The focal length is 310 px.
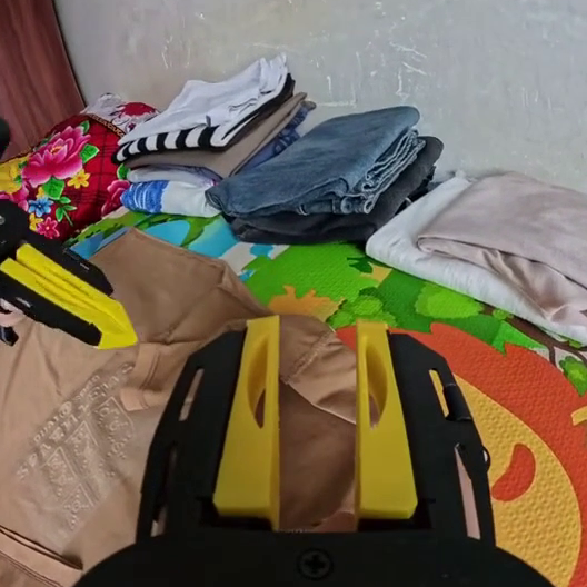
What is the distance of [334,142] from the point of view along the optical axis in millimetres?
546

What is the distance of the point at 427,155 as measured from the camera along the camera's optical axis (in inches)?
20.25

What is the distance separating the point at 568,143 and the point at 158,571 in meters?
0.72

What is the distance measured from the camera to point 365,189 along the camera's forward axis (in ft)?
1.40

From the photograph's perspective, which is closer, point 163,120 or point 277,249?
point 277,249

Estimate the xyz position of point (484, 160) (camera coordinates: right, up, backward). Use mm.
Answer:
(384, 282, -541)

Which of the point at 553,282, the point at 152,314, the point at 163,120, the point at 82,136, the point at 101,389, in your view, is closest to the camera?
the point at 553,282

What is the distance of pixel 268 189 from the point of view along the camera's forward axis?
482 mm

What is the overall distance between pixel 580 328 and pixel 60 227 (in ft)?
3.87

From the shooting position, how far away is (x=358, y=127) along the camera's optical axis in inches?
21.78

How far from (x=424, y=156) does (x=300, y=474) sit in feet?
1.77

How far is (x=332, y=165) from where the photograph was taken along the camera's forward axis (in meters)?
0.45

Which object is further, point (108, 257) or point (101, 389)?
point (108, 257)

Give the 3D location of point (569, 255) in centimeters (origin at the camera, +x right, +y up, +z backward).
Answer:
(30.1, 5.0, -26.0)

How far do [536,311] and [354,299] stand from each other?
0.709ft

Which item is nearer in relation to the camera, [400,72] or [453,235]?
[453,235]

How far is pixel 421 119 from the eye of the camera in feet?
1.89

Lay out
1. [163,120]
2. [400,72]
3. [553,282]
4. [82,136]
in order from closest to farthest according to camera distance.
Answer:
[553,282]
[400,72]
[163,120]
[82,136]

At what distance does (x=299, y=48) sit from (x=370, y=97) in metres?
0.22

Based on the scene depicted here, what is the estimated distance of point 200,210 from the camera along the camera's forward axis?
67.0 cm

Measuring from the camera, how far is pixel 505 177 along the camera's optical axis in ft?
1.60

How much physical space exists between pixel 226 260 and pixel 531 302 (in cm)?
44.8

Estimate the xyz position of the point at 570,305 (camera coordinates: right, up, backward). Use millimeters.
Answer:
(264, -5, -226)
